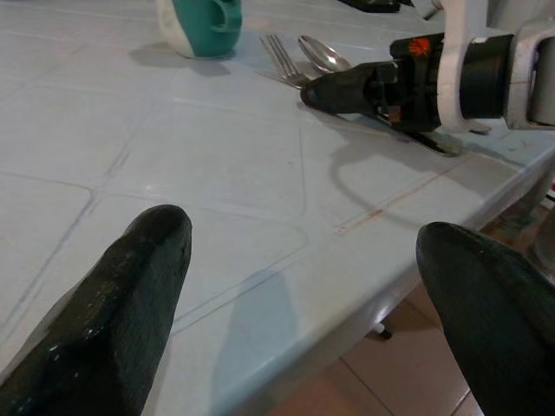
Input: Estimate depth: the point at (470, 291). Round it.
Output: 8 centimeters
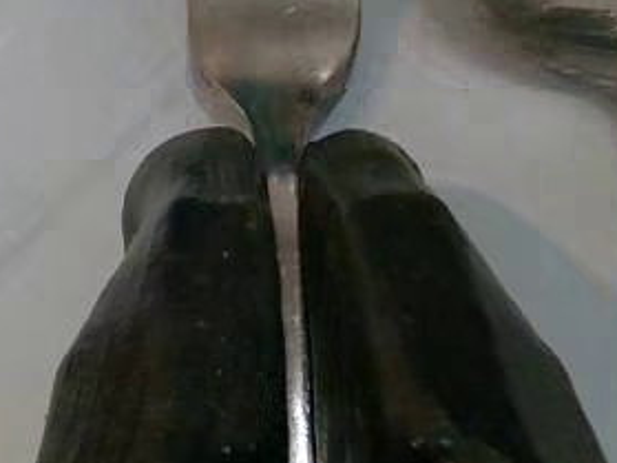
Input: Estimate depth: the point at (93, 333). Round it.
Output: 7 centimeters
